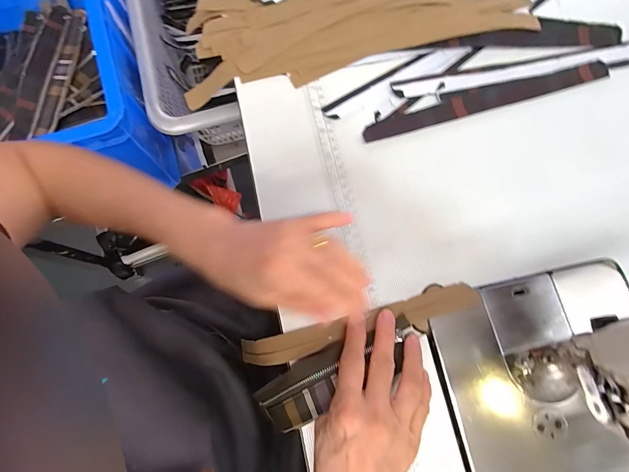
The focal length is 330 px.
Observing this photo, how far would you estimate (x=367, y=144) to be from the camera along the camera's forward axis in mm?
324

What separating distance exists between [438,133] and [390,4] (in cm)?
15.1

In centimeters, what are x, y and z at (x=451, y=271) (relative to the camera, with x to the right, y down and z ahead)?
(12.4, 3.2, 29.6)

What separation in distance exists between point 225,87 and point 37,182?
0.641ft

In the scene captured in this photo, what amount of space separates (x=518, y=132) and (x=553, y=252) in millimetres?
124

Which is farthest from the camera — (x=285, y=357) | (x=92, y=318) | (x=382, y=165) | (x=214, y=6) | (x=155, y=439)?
(x=214, y=6)

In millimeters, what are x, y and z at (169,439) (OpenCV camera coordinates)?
(-97, 136, 219)

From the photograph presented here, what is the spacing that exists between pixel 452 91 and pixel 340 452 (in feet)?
1.109

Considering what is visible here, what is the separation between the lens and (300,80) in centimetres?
34.0

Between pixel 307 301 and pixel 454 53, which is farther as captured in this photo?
pixel 454 53

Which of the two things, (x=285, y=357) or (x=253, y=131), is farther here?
(x=253, y=131)

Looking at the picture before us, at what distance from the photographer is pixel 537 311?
0.927 feet

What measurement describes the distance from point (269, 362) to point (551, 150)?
342mm

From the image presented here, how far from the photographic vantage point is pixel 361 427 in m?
0.221

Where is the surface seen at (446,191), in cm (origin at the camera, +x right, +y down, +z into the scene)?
(12.8, -4.3, 31.7)

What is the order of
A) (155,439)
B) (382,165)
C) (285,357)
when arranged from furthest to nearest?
1. (382,165)
2. (285,357)
3. (155,439)

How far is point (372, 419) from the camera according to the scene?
22.6 centimetres

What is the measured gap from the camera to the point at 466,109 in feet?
1.090

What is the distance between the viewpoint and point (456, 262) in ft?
0.979

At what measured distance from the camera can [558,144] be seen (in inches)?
13.00

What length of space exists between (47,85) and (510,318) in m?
0.658

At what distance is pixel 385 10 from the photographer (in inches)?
13.67

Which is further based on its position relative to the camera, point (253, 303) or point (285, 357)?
point (285, 357)
